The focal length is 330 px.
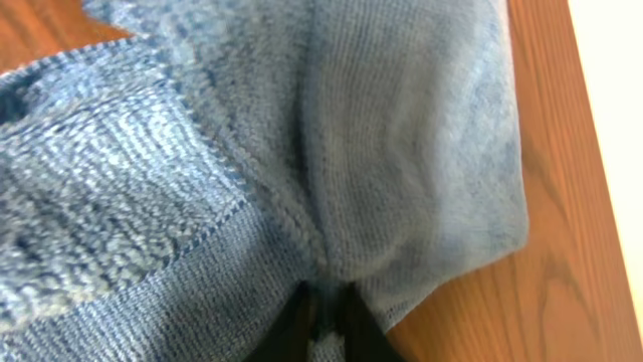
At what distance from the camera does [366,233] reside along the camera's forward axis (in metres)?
0.127

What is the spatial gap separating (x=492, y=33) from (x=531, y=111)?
0.059 m

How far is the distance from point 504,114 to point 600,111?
119 millimetres

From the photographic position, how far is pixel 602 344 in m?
0.256

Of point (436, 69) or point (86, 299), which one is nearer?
point (86, 299)

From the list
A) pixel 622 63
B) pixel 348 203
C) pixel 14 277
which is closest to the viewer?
pixel 14 277

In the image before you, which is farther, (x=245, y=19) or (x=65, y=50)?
(x=245, y=19)

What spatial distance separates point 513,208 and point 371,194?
0.348ft

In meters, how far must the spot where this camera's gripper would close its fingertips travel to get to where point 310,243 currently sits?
0.026

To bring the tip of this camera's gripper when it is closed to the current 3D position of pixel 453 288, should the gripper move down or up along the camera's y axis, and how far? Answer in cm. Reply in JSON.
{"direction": "down", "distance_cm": 2.1}

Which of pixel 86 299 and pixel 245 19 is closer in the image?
pixel 86 299

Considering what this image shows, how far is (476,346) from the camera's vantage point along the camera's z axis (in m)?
0.179

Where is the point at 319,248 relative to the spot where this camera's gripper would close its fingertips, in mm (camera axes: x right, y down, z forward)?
(0, -9, 24)

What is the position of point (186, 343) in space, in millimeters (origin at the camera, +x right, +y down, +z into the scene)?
(-43, 50, 100)

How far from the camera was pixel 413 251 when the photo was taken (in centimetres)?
13.9

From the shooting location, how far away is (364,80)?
0.431ft

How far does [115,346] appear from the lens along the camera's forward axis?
0.091m

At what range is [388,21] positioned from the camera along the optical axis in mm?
135

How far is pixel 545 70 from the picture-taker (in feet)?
0.658

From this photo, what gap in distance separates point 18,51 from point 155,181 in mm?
45

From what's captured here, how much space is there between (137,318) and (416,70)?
0.454ft

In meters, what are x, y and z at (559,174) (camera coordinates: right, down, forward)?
(0.155, -0.005, 0.213)

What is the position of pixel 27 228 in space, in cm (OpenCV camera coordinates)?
(-7.4, 1.2, 8.0)

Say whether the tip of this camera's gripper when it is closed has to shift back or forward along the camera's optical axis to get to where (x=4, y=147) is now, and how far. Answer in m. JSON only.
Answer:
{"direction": "back", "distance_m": 0.017}

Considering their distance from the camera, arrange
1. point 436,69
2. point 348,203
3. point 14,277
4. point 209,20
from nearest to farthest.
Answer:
point 14,277 → point 209,20 → point 348,203 → point 436,69

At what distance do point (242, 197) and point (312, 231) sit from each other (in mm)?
29

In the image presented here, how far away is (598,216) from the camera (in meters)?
0.244
